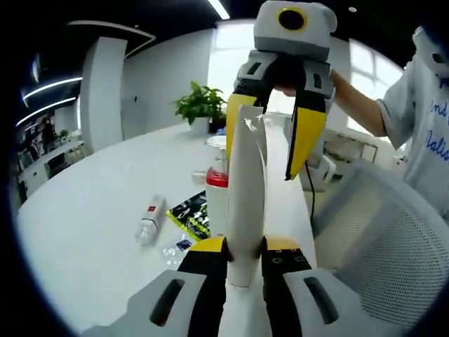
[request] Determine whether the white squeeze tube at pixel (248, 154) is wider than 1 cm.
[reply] Yep.
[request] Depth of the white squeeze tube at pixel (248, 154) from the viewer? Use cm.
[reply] 7.6
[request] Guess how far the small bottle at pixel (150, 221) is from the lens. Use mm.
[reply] 215
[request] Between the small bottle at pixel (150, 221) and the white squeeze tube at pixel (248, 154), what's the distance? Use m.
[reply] 0.231
